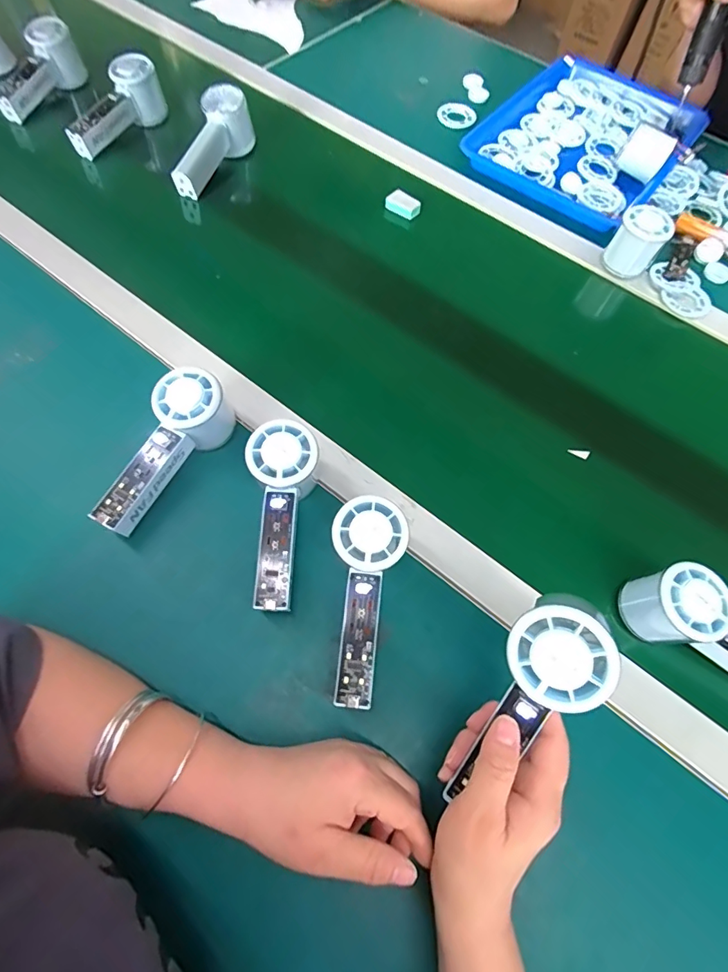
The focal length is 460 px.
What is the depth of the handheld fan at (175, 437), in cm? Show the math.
Opposite edges: (210, 372), (125, 537)
Real size: about 16.4 cm
Apparent size = sqrt((210 - 125)^2 + (537 - 372)^2) = 186 px
Depth = focal length * real size / apparent size = 460 * 16.4 / 186 = 40.6 cm
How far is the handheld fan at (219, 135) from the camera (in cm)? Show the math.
Opposite edges: (238, 87), (194, 201)
Real size: about 15.6 cm
Apparent size = sqrt((238 - 194)^2 + (201 - 87)^2) = 122 px
Depth = focal length * real size / apparent size = 460 * 15.6 / 122 = 58.8 cm
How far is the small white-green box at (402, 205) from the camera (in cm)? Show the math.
Opposite edges: (386, 196), (419, 215)
Real size: about 4.9 cm
Apparent size = sqrt((419 - 386)^2 + (215 - 196)^2) = 38 px
Depth = focal length * real size / apparent size = 460 * 4.9 / 38 = 59.3 cm
